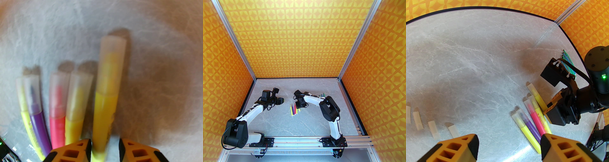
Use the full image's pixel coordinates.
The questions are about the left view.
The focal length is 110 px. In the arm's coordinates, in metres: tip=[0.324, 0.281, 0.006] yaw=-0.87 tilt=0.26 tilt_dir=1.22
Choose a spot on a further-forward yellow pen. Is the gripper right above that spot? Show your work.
Further-forward yellow pen: at (104, 107)
Spot straight below the gripper: (104, 140)
Gap right in the image ≈ 0.002 m
Gap up in the image ≈ 0.041 m
Image right, in the arm's axes = (cos(yaw), sin(yaw)) = (cos(-0.87), sin(-0.87)) = (0.645, -0.764)
Image up, in the arm's axes = (-sin(yaw), cos(yaw)) = (0.764, 0.645)
Move = gap right × image right + gap up × image up = 0.002 × (0.645, -0.764) + 0.041 × (0.764, 0.645) = (0.033, 0.025) m
Target = tip + move = (0.324, 0.281) + (0.033, 0.025) = (0.357, 0.306) m
Distance to move = √(0.033² + 0.025²) = 0.041 m
Lined up (within 0.02 m)? 0.041 ≥ 0.02, so no
